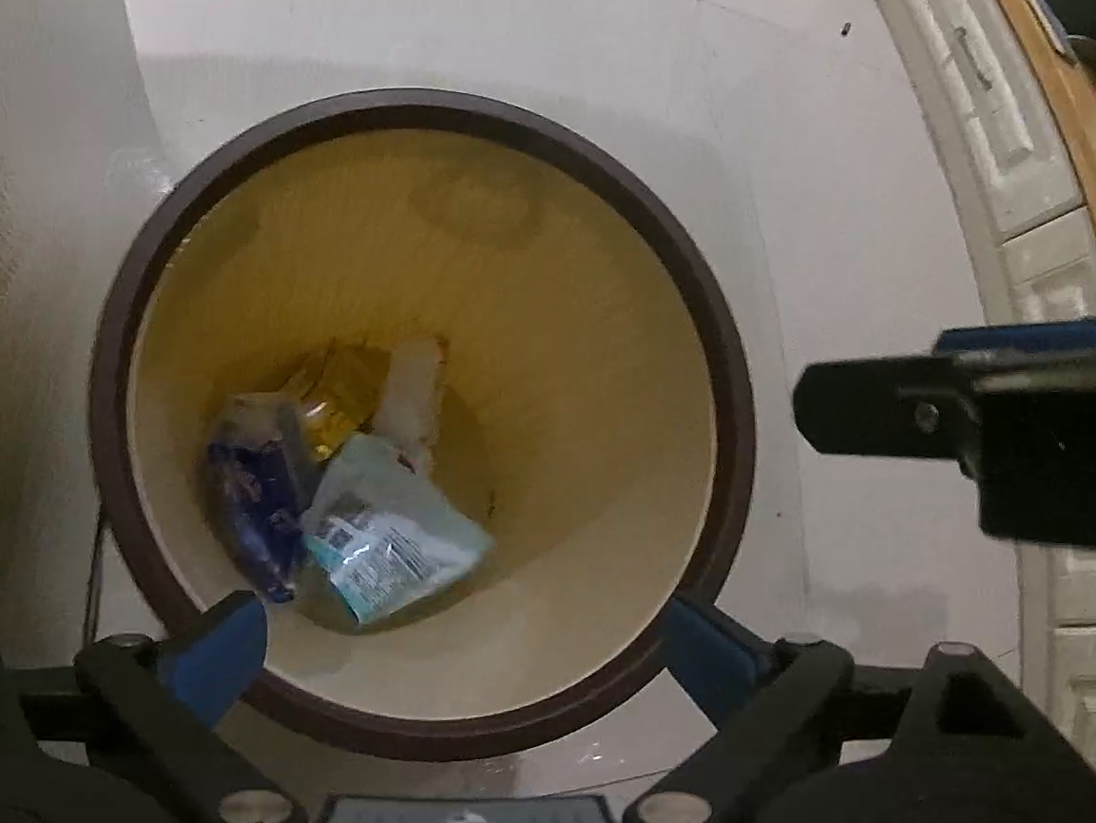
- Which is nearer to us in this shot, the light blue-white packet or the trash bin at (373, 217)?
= trash bin
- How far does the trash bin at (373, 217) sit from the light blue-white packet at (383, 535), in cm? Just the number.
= 18.2
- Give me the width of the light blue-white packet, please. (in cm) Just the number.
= 9.5
